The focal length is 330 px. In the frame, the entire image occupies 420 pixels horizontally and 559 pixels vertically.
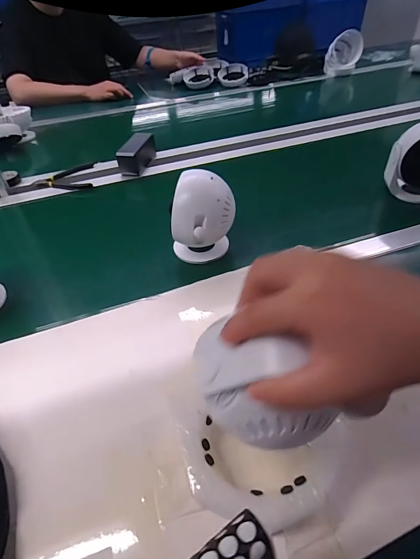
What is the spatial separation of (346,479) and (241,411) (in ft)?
0.525

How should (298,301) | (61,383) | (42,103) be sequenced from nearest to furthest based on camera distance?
(298,301) → (61,383) → (42,103)

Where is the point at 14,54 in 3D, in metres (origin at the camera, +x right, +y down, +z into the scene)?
(-0.777, -0.893, 1.311)

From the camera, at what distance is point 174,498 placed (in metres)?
0.292

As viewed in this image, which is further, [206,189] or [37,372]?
[206,189]

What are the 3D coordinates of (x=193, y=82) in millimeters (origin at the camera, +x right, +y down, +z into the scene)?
(-65, -789, 1322)

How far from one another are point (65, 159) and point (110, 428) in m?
1.726

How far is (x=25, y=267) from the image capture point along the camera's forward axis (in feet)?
2.765

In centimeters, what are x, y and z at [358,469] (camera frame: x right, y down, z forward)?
(13.6, 17.5, 30.2)

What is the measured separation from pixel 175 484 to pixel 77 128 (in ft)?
5.862

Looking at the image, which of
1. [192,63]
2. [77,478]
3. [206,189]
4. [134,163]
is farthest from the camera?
[192,63]

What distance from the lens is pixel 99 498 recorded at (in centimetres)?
30.0

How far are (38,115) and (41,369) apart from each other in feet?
3.908

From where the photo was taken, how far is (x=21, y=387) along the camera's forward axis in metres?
0.383

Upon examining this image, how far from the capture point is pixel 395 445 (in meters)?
0.316

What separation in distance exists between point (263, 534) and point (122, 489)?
0.563 feet

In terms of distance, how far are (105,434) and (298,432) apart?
0.705 feet

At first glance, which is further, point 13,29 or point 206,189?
point 13,29

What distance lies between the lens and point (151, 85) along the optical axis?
1563mm

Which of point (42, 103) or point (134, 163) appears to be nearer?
point (134, 163)

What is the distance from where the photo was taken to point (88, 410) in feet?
1.180

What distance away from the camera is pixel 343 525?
0.277m

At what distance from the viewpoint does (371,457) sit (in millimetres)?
310
